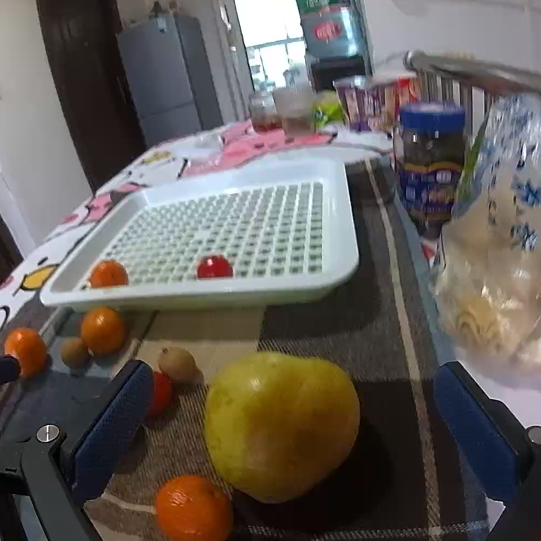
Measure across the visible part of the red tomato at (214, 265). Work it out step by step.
True size: about 2.7 cm
Edge pixels: (197, 267), (231, 265)
Apparent size = sqrt((231 - 197)^2 + (267 - 265)^2) = 34 px
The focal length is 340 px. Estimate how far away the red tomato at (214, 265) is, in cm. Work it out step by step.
Depth = focal length * true size / apparent size = 340 * 2.7 / 34 = 27.0 cm
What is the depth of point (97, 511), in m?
0.131
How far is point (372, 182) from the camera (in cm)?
40.7
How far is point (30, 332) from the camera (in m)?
0.231
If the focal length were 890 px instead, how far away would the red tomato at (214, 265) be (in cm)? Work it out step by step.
Depth = focal length * true size / apparent size = 890 * 2.7 / 34 = 70.7 cm
